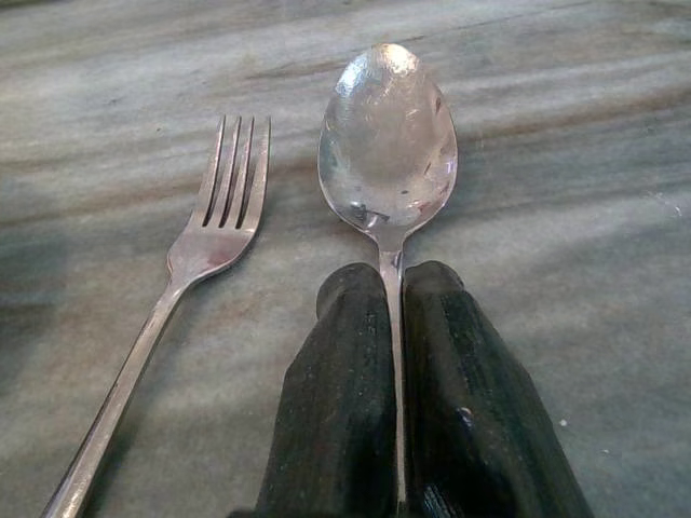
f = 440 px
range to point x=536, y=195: 12.1 centimeters
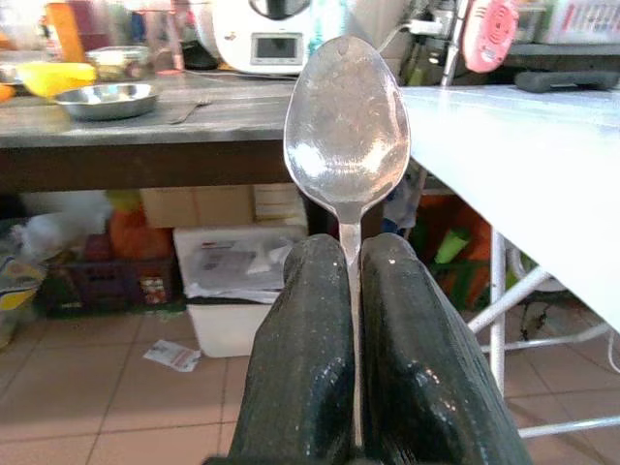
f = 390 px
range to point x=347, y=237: 11.5 centimeters
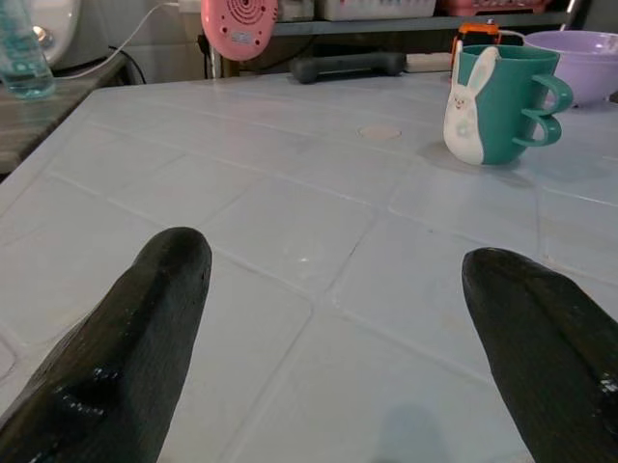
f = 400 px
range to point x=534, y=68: 29.4 centimeters
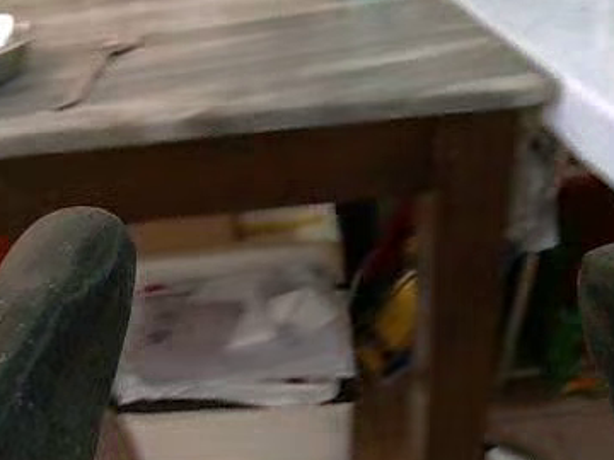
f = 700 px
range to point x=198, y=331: 95.9 centimeters
